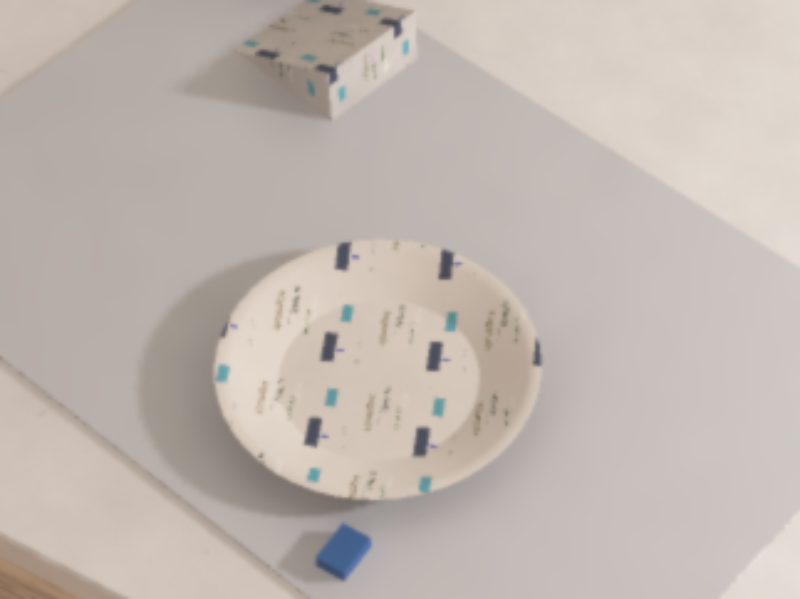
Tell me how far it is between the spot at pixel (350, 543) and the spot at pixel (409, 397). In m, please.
about 0.103 m

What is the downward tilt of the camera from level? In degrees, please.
about 51 deg

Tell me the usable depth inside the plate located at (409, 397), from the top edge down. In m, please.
about 0.013 m

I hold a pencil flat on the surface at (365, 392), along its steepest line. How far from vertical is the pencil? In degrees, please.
about 90 deg

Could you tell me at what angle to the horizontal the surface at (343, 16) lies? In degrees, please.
about 24 deg

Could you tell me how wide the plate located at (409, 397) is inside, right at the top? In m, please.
about 0.171 m

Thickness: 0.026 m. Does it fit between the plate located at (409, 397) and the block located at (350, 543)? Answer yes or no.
no

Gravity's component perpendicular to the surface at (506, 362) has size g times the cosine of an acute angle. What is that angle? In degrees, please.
about 24 deg

